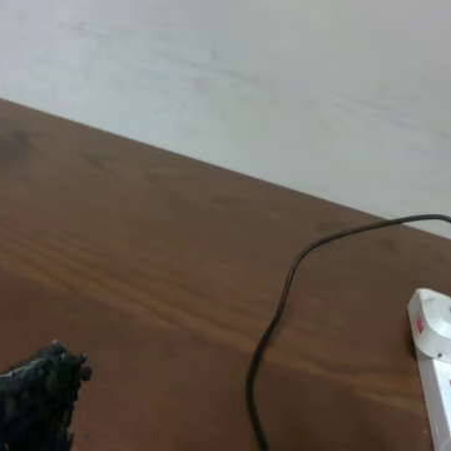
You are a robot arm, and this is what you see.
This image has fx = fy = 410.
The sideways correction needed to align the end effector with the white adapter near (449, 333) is 14.2 cm right.
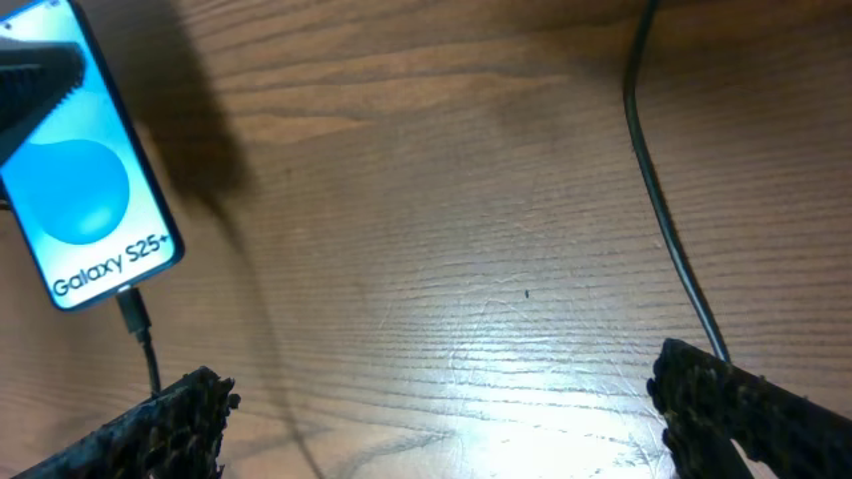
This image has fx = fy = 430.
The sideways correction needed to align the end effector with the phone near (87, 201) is 17.6 cm left.
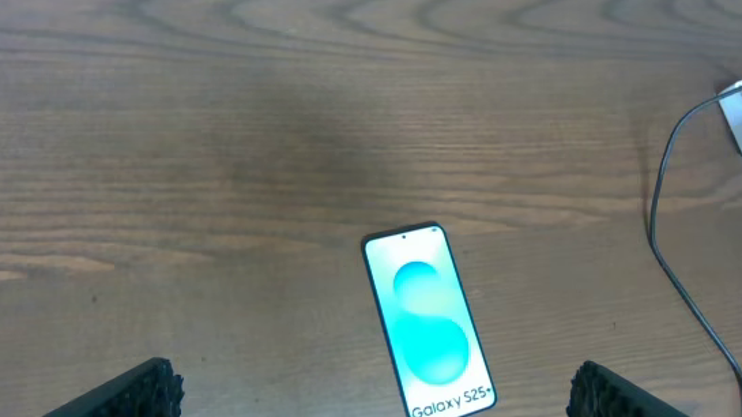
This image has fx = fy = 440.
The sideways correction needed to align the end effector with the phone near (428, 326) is 4.1 cm right.
